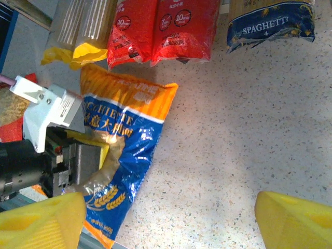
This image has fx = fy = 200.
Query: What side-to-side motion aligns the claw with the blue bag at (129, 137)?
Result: 5.4 cm left
